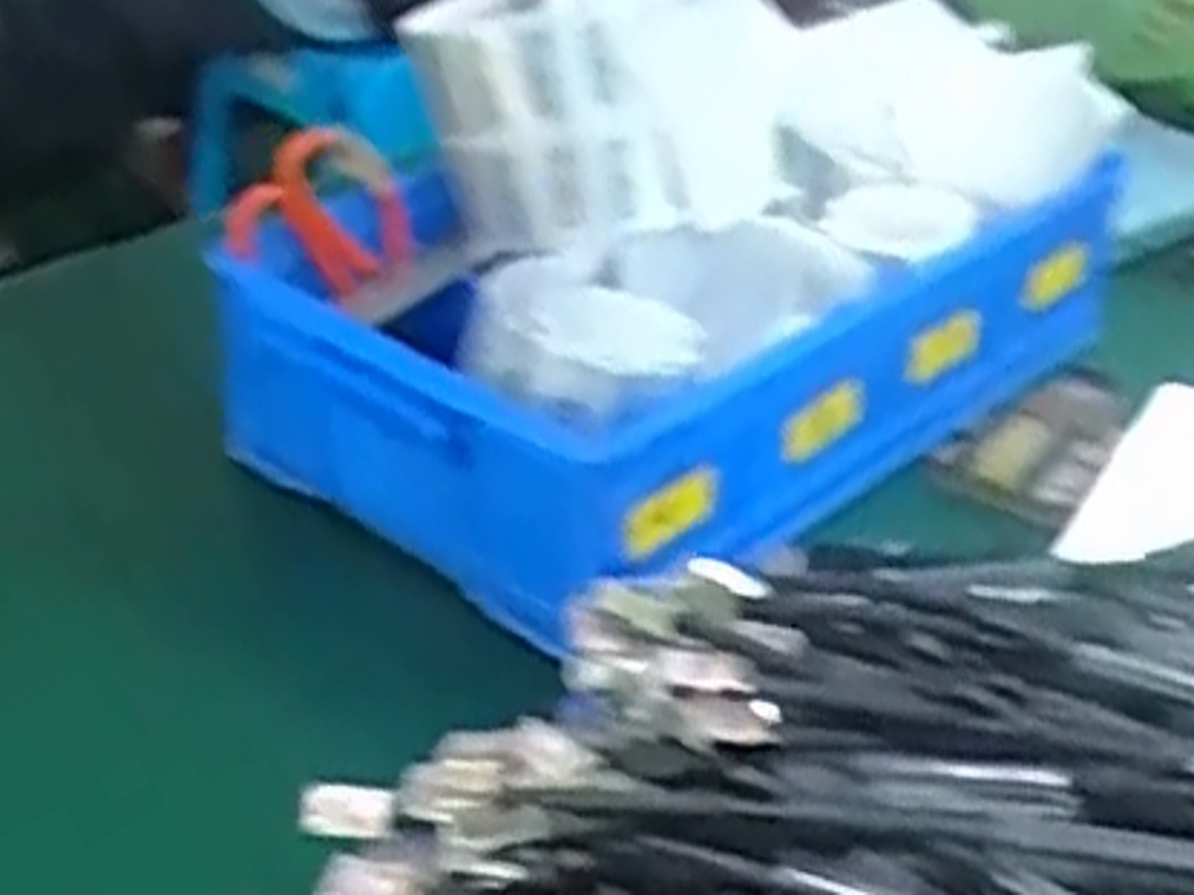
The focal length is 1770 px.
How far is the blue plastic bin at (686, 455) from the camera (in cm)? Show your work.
Endpoints: (223, 393), (1098, 330)
True span ≈ 35.2 cm
Span in pixels = √((1098 − 223)² + (393 − 330)²) = 877 px
Depth = focal length × true span / span in pixels = 1770 × 35.2 / 877 = 71.0 cm
